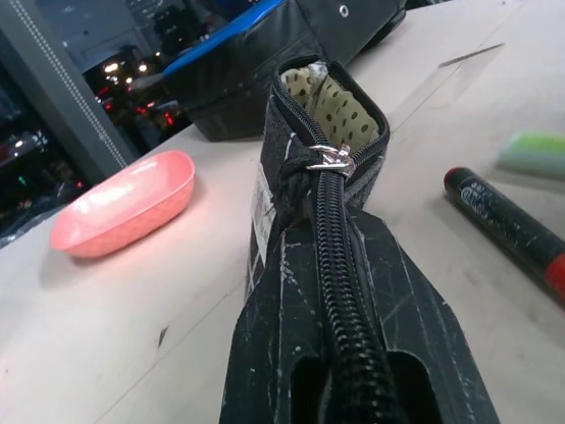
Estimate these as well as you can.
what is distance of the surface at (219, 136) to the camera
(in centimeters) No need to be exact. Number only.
52
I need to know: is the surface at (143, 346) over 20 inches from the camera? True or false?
false
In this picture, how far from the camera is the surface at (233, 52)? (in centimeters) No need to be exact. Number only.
40
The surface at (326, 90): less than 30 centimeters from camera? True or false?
true
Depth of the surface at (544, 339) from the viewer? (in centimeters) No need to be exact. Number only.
15
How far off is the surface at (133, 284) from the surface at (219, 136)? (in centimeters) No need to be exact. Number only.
26
